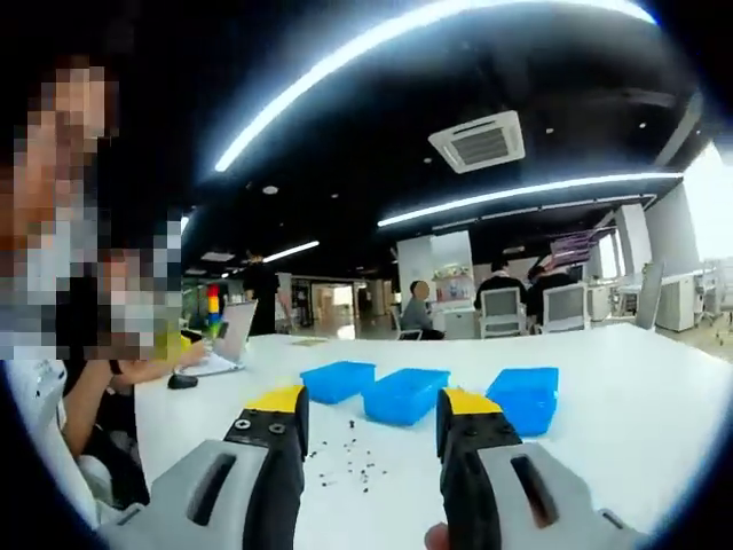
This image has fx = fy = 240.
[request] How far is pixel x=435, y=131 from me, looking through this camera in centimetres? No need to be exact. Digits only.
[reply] 200
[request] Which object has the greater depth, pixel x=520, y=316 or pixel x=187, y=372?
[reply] pixel x=520, y=316
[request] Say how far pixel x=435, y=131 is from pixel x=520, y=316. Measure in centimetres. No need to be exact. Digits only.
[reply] 212
